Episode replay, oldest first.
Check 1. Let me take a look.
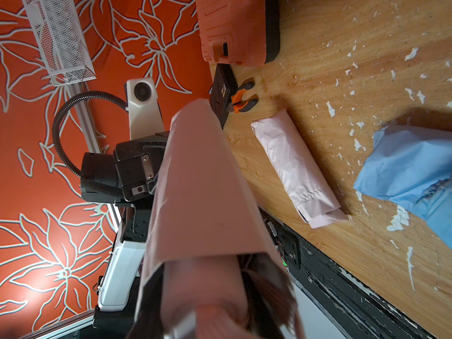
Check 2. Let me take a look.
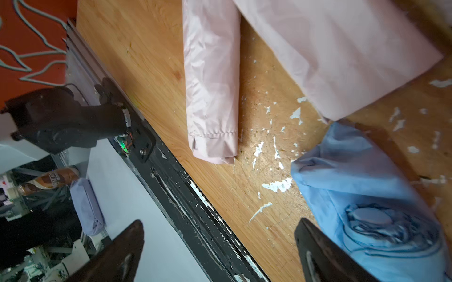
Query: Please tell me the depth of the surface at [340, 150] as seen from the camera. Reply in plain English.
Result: The surface at [340, 150] sits 13.8 cm from the camera.
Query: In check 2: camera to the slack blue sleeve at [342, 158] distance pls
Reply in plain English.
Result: In camera coordinates, the slack blue sleeve at [342, 158] has a depth of 13.0 cm.
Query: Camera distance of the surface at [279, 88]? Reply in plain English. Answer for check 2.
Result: The range from the camera to the surface at [279, 88] is 17.7 cm.
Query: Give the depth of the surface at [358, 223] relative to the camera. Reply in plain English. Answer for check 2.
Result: The z-distance from the camera to the surface at [358, 223] is 12.4 cm.
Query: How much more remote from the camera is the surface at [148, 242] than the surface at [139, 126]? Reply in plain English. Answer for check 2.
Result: The depth of the surface at [148, 242] exceeds that of the surface at [139, 126] by 9.4 cm.
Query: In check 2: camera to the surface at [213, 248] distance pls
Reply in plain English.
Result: From where the picture was taken, the surface at [213, 248] is about 28.8 cm away.
